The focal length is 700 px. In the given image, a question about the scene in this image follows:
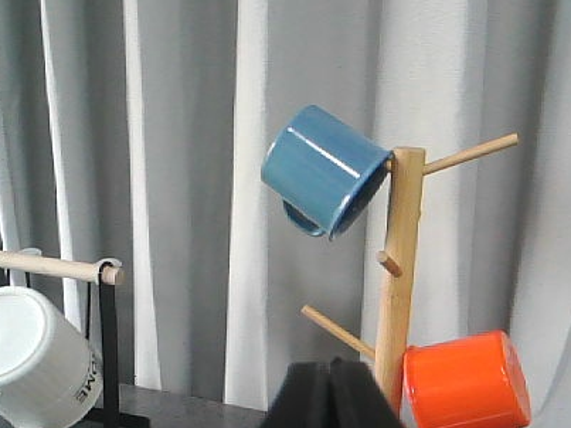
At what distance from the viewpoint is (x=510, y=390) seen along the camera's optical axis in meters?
0.446

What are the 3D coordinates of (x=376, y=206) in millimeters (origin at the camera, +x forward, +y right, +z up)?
(640, 84, 7)

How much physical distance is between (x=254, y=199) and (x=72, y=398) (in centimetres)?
23.4

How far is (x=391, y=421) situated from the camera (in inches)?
3.53

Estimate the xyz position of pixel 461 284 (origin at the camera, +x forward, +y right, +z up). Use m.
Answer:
(0.595, 0.152, -0.061)

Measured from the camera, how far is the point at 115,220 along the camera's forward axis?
73.3 cm

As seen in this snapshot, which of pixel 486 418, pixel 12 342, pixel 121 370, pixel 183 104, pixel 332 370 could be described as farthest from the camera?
pixel 121 370

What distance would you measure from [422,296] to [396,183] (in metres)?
0.176

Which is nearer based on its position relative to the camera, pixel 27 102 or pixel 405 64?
pixel 405 64

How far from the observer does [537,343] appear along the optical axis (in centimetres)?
58.3

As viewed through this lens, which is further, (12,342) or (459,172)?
(459,172)

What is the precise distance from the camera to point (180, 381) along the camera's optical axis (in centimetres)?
73.8

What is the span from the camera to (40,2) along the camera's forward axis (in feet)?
2.240

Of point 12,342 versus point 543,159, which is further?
point 543,159

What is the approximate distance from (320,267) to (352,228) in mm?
56

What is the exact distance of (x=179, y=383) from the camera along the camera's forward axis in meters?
0.739

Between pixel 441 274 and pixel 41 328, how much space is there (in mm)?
324

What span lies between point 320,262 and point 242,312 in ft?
0.302

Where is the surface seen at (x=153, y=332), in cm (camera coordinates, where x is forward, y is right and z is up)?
(72.2, -13.5, -12.2)

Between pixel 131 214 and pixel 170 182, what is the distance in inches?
2.43

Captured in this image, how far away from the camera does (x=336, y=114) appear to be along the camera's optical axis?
65.5 centimetres

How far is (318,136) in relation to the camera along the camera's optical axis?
47.1 centimetres

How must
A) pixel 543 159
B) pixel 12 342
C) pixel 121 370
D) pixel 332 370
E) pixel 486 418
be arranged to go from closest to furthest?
pixel 332 370, pixel 486 418, pixel 12 342, pixel 543 159, pixel 121 370
